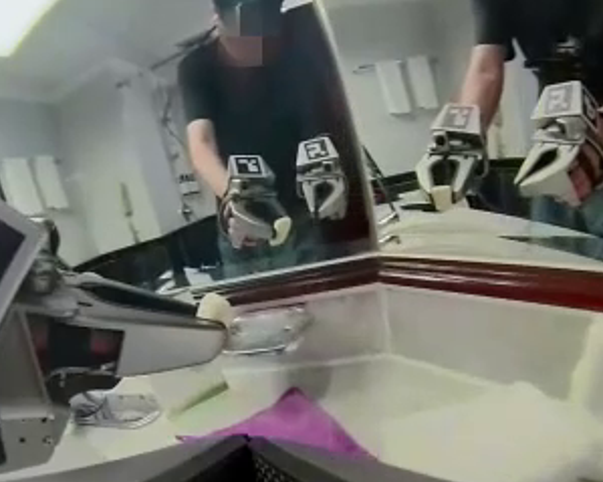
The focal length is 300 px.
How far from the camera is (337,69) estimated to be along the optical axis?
0.313 meters

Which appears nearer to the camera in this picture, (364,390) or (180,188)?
(364,390)

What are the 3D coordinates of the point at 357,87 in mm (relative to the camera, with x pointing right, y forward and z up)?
(400, 2014, 1044)

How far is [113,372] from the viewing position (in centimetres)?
12.4

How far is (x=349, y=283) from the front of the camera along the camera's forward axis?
0.358 m

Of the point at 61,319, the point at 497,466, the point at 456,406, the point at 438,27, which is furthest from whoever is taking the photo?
the point at 438,27

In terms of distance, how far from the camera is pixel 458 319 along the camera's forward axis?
0.958 feet

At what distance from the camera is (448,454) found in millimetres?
164

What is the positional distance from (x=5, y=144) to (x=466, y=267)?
7.387 ft

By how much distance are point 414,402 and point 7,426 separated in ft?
1.111

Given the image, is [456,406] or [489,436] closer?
[489,436]

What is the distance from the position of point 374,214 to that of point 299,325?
0.495 ft

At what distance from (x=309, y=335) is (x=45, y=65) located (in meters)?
2.235

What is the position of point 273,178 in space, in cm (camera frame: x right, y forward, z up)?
(-3.1, 34.5, 7.1)

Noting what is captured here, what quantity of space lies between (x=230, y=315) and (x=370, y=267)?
19.9 cm

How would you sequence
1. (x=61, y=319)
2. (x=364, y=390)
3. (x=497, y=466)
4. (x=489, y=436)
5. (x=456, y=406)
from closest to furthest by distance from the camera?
1. (x=61, y=319)
2. (x=497, y=466)
3. (x=489, y=436)
4. (x=456, y=406)
5. (x=364, y=390)

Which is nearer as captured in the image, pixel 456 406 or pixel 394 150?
pixel 456 406

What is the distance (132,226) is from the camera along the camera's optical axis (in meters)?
1.909

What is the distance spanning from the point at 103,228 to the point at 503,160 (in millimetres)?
2755

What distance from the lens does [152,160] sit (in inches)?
78.04

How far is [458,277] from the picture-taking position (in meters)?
0.285

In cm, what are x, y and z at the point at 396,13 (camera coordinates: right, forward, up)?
(69.4, 189.8, 158.3)

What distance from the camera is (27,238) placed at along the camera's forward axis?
8.7 cm
